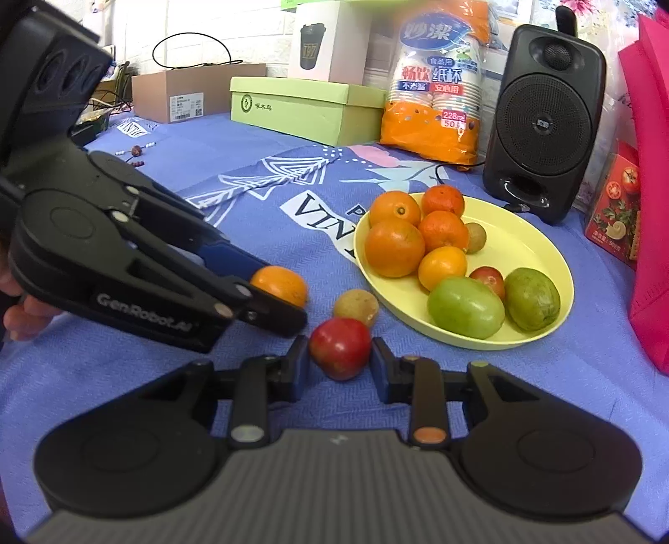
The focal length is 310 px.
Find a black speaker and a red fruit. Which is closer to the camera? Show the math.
Black speaker: pixel (551, 93), depth ≈ 24.0 cm
Red fruit: pixel (340, 344), depth ≈ 12.9 cm
Depths: 12.9 < 24.0
Closer to the camera: red fruit
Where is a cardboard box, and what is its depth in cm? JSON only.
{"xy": [184, 93], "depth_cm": 51.7}
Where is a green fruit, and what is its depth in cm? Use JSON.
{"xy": [463, 306], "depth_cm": 16.4}
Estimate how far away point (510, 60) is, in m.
0.260
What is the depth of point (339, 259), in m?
0.231
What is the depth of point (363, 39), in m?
0.433
